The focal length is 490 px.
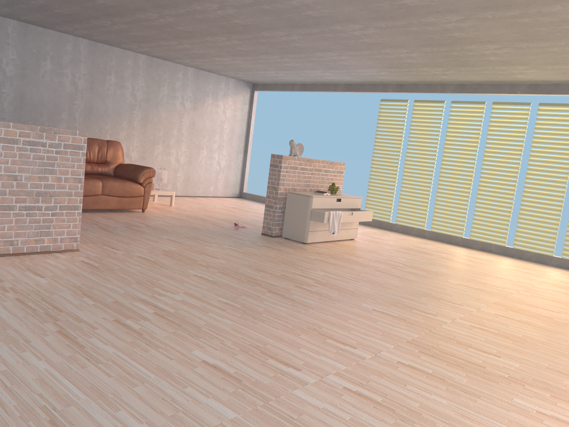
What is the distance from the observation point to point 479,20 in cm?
442

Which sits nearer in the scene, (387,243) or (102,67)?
(387,243)

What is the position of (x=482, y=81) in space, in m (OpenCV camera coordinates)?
(2.89, -1.92, 7.19)

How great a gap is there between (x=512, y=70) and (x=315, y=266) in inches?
147

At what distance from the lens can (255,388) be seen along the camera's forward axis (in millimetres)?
2262

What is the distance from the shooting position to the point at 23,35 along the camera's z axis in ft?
23.2

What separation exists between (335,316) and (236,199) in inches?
286

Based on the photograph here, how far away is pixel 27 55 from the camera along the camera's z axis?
7.16m

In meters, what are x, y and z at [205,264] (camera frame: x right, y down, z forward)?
(-0.72, 0.46, 4.48)

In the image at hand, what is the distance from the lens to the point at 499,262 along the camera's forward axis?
6.60 metres

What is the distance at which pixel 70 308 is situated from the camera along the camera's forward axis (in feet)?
9.73

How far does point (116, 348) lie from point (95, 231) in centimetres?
310

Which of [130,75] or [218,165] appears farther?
[218,165]

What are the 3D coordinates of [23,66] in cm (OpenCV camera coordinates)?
(-378, -212, 715)

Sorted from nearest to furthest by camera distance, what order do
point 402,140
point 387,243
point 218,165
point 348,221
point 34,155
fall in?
point 34,155
point 348,221
point 387,243
point 402,140
point 218,165

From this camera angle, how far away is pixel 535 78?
6558mm

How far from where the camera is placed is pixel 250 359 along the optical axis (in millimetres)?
2568

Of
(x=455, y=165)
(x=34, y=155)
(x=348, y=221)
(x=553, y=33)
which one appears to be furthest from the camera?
(x=455, y=165)

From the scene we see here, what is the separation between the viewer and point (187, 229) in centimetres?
616

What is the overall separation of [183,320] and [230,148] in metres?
7.69

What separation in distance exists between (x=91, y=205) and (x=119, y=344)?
430 cm

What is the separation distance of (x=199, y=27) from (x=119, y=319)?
4268mm

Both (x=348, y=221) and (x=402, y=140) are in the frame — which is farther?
(x=402, y=140)
